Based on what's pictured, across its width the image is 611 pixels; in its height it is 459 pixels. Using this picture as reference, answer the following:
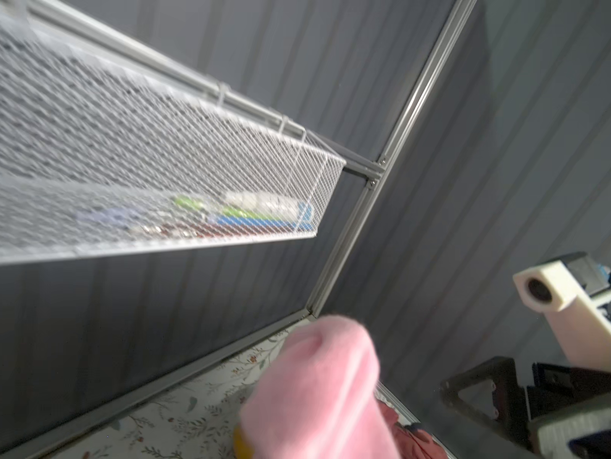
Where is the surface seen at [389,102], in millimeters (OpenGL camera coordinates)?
(194, 273, -589)

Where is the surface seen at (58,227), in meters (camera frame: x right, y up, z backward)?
(-0.152, 0.001, -0.159)

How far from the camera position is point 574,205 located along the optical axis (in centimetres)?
49.6

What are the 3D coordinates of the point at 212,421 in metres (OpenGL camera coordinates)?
(-0.157, -0.303, -0.437)

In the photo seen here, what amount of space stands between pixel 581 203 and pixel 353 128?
46.0 cm

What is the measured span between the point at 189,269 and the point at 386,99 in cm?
51.9

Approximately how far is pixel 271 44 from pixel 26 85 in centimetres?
23.7

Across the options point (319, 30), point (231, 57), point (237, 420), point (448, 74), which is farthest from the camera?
point (448, 74)

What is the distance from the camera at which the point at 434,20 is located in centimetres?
55.5

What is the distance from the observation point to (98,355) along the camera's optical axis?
363 mm

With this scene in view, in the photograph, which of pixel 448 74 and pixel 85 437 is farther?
pixel 448 74

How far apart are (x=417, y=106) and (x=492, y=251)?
14.48 inches

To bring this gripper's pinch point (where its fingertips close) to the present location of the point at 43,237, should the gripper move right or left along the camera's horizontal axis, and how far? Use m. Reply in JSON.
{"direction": "left", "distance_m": 0.149}

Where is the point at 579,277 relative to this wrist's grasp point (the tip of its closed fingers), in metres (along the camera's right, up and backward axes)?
(0.206, 0.017, -0.097)

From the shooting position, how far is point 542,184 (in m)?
0.52

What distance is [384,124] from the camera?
626mm

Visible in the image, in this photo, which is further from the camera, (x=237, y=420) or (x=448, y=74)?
(x=448, y=74)

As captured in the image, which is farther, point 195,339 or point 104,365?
point 195,339

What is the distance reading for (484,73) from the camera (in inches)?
22.51

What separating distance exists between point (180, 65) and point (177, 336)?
1.338 ft

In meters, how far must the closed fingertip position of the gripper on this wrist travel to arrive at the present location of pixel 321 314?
0.79

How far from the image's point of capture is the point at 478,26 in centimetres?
57.6

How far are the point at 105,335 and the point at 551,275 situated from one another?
1.631ft

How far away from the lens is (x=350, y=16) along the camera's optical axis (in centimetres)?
38.1

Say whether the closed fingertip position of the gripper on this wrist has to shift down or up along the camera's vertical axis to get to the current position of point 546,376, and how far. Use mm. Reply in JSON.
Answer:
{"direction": "down", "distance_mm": 68}

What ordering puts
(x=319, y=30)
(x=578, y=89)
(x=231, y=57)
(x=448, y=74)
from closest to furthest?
(x=231, y=57) → (x=319, y=30) → (x=578, y=89) → (x=448, y=74)

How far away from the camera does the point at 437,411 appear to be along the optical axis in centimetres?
65.3
